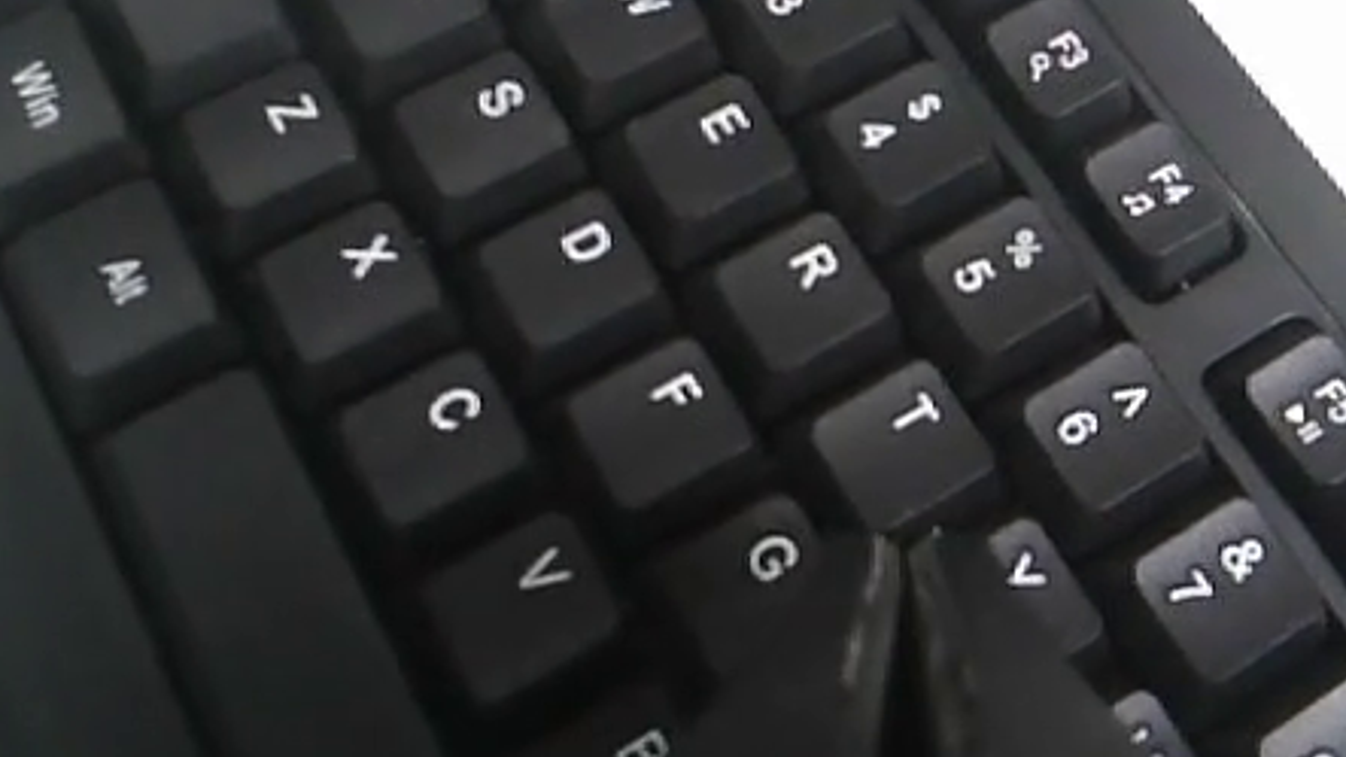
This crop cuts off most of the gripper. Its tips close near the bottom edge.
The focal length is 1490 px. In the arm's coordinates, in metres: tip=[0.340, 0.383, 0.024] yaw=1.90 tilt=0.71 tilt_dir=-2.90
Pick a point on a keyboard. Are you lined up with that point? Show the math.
Keyboard: pixel (663, 156)
Spot straight below the gripper: (881, 740)
Offset right in the image ≈ -0.023 m
Offset up in the image ≈ 0.057 m
Image right, in the arm's axes = (cos(yaw), sin(yaw)) = (cos(1.90), sin(1.90)) = (-0.323, 0.946)
Image up, in the arm's axes = (-sin(yaw), cos(yaw)) = (-0.946, -0.323)
Move = offset right × image right + offset up × image up = -0.023 × (-0.323, 0.946) + 0.057 × (-0.946, -0.323) = (-0.046, -0.040) m
Goal = tip + move = (0.340, 0.383) + (-0.046, -0.040) = (0.294, 0.343) m
Distance to move = √((-0.046)² + (-0.040)²) = 0.061 m
Lined up (within 0.02 m)? 0.061 ≥ 0.02, so no
